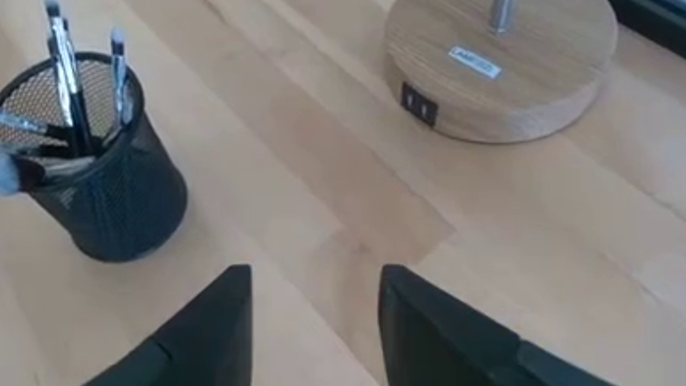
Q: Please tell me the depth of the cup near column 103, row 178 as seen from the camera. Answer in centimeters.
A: 28.0 cm
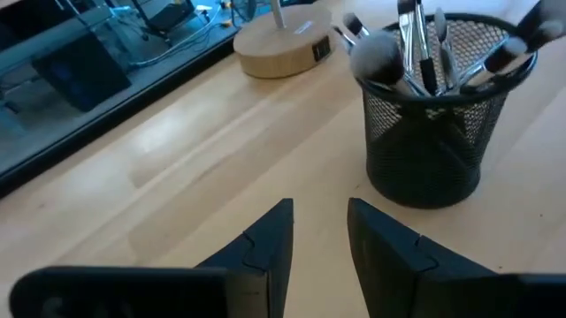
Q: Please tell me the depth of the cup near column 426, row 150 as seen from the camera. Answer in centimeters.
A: 17.3 cm
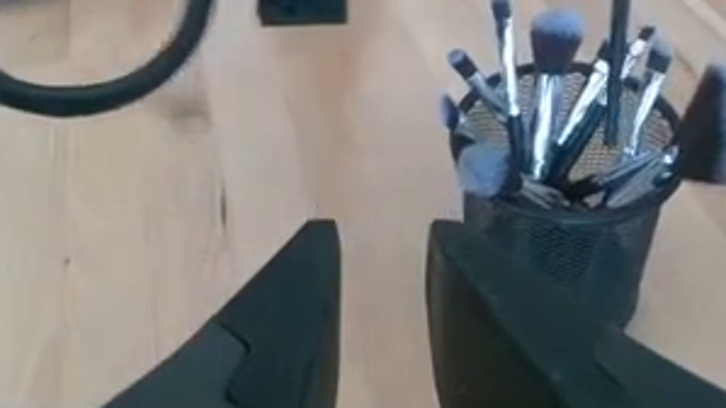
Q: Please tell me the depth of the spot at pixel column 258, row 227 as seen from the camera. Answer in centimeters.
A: 42.9 cm
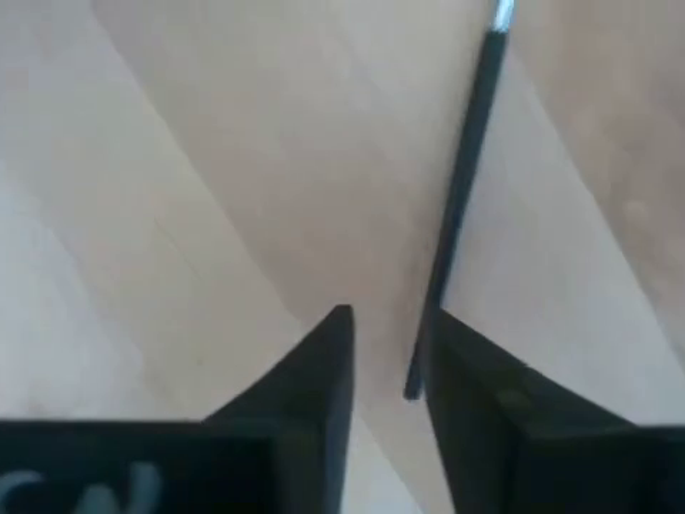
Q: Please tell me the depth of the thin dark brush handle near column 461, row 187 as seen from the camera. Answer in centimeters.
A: 13.1 cm
